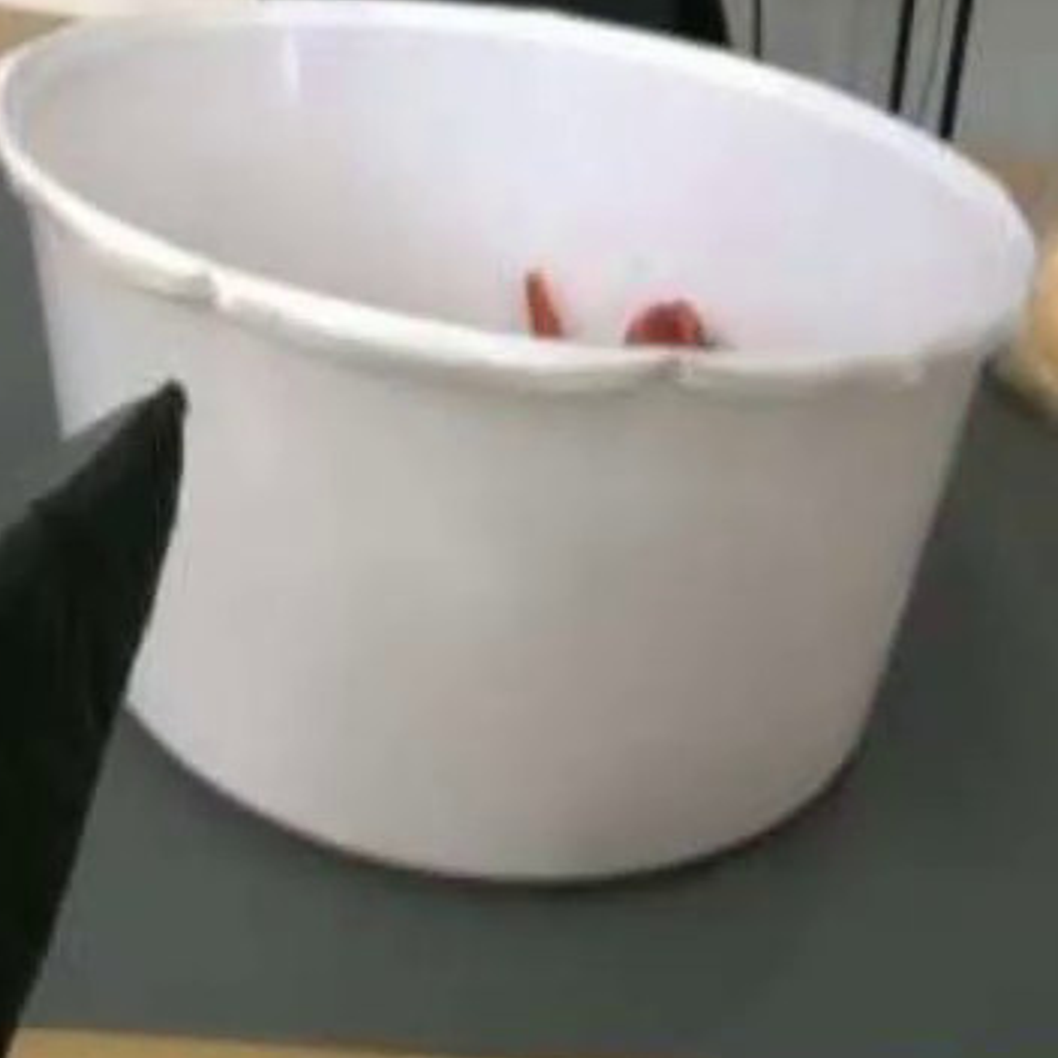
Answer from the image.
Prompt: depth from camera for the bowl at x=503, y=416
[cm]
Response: 25 cm

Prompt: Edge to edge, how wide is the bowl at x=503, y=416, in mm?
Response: 178 mm

